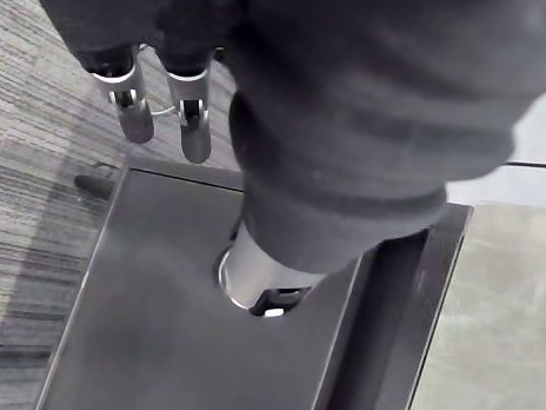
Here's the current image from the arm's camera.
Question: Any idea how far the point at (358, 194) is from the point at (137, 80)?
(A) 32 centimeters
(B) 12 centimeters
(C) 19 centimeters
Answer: B

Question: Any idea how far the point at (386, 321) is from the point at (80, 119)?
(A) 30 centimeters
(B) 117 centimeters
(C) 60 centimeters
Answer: C

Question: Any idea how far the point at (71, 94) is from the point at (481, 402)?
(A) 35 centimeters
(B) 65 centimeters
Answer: B

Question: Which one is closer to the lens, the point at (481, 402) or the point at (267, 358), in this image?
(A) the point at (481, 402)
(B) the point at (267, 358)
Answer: A

